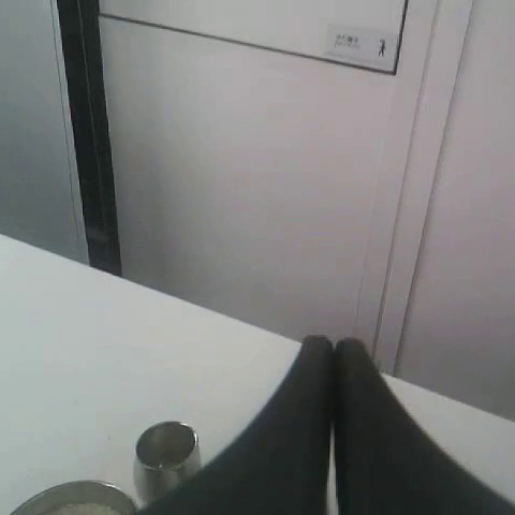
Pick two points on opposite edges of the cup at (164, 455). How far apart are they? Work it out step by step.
True size ~ 8.3 cm
Opposite edges: (134, 477), (195, 434)
Size in pixels = sqrt((195 - 134)**2 + (477 - 434)**2) = 75 px
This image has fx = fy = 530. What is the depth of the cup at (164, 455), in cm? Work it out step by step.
Depth = focal length * true size / size in pixels = 530 * 8.3 / 75 = 58.7 cm
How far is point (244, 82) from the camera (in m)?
1.142
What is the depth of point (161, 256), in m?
1.473
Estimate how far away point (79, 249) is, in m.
1.471
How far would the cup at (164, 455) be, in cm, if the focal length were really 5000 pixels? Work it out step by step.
Depth = focal length * true size / size in pixels = 5000 * 8.3 / 75 = 553.3 cm
